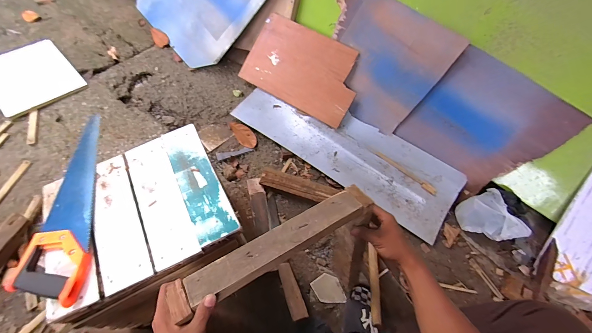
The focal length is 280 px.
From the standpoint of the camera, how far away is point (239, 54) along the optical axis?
1.270 meters

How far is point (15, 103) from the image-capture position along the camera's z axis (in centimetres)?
109.1

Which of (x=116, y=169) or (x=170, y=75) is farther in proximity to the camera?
(x=170, y=75)

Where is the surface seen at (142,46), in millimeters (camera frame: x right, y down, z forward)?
(-740, -580, 1345)

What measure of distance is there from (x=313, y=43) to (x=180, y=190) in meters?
0.838

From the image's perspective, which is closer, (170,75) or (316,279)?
(316,279)

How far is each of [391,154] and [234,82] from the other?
740mm

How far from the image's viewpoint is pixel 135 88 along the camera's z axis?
1229mm

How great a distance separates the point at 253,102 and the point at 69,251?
806 millimetres

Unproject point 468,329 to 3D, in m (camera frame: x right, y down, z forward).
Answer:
(0.255, 0.240, 0.412)

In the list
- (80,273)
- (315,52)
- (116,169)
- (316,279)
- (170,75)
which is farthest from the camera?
(170,75)

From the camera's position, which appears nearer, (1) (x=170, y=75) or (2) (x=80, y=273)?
(2) (x=80, y=273)

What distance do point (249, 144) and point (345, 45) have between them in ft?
1.793

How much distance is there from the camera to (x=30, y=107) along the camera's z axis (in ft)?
3.627

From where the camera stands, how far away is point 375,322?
0.684 metres

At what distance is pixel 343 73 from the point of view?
1099 mm

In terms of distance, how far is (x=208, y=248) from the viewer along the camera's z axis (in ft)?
1.731

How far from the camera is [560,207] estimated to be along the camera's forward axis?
1.009 m

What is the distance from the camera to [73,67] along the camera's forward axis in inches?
48.32

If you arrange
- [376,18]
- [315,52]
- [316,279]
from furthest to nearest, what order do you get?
[315,52]
[376,18]
[316,279]

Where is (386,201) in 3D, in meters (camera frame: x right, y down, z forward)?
(0.326, 0.126, 1.012)

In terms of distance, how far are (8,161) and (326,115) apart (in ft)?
3.782

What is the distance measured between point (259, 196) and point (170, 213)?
1.338ft
